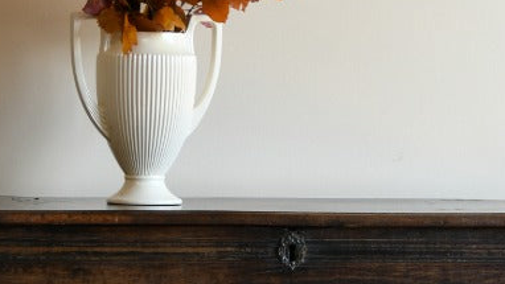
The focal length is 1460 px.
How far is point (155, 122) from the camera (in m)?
2.62
